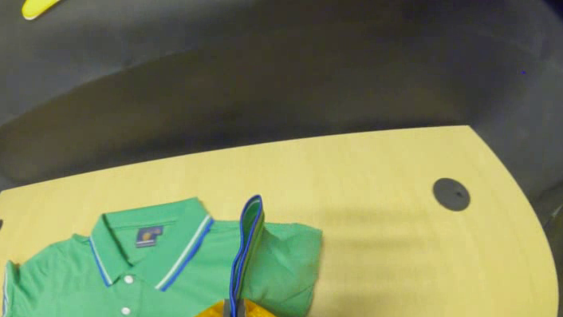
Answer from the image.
At which pixel can you see the green polo shirt, and how far away, in centimeters?
=> (100, 295), 19 cm
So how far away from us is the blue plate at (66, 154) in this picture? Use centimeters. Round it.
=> I don't see any blue plate in this image.
